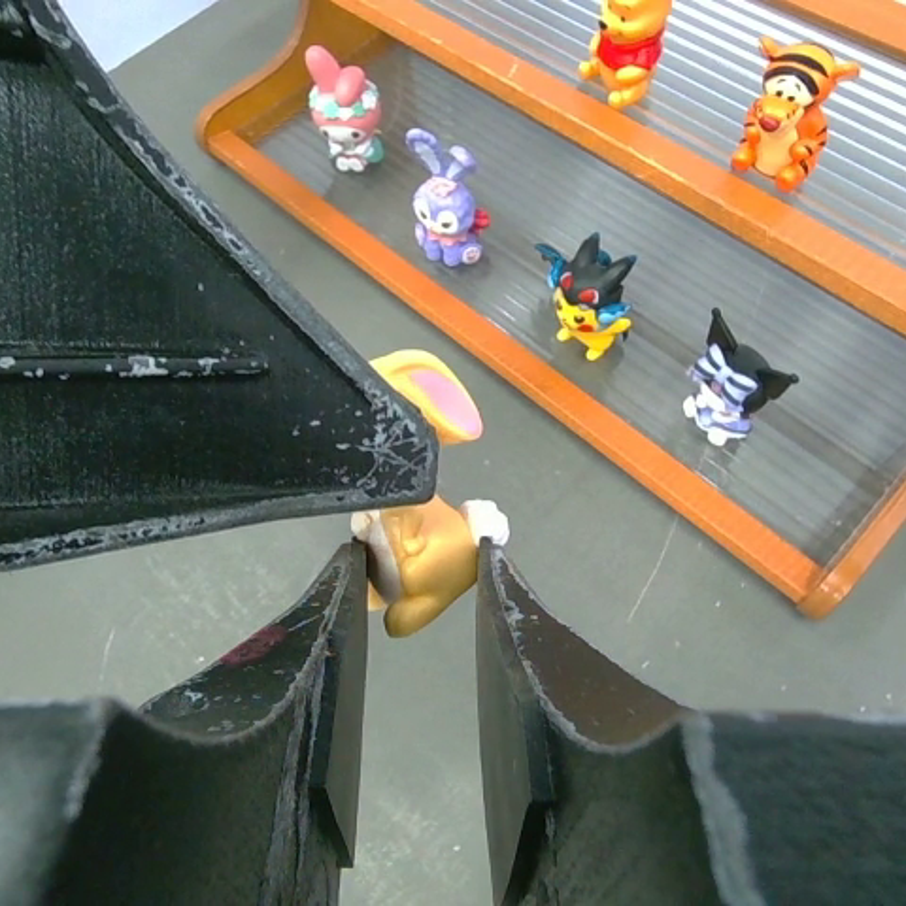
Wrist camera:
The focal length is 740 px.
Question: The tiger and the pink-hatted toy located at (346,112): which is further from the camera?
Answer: pink-hatted toy

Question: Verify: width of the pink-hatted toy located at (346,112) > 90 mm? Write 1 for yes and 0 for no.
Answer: 0

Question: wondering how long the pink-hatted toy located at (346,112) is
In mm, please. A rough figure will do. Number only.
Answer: 64

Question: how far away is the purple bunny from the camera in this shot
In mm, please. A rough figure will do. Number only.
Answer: 415

